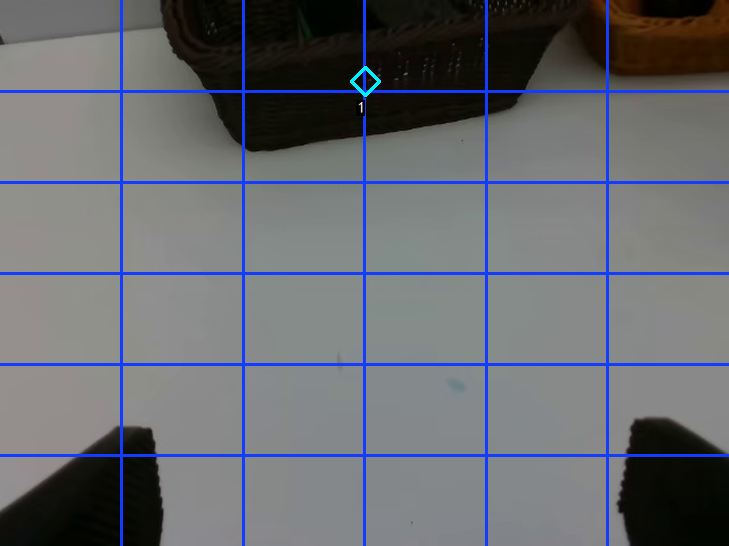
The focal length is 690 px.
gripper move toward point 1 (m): left 0.01, up 0.01 and forward 0.42
